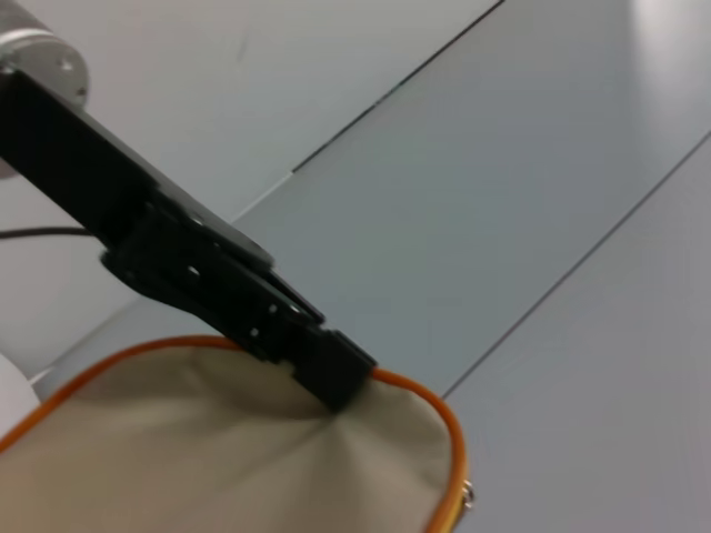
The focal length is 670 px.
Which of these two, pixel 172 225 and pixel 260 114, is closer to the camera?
pixel 172 225

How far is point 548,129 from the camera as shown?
0.760m

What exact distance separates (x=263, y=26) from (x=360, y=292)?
13.57 inches

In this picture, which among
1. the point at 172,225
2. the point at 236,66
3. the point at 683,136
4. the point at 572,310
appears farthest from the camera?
the point at 236,66

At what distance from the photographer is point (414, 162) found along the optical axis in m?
0.802

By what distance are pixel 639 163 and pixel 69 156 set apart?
60.5 cm

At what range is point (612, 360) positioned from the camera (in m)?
0.550

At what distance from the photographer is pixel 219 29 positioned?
763mm

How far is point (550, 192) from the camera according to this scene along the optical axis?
2.277ft

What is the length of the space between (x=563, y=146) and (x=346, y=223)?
25.3 centimetres

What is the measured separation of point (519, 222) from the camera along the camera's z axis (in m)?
0.681

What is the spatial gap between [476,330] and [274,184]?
385 millimetres

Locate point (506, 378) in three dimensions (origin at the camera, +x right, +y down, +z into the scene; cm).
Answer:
(12.1, 9.3, 57.1)

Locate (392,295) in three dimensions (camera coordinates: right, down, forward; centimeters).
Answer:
(3.0, 2.8, 67.4)

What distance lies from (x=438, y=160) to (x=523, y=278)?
21.7 cm

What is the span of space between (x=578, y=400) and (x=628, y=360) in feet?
0.174

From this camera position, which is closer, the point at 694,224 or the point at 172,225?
the point at 172,225

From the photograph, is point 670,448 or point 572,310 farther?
point 572,310

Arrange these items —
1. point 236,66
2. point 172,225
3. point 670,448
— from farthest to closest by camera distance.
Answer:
point 236,66
point 670,448
point 172,225

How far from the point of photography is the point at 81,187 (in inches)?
7.89

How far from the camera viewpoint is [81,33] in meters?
0.685

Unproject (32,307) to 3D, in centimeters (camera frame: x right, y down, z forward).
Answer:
(-37.2, 4.4, 76.6)

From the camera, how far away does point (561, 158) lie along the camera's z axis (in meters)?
0.722
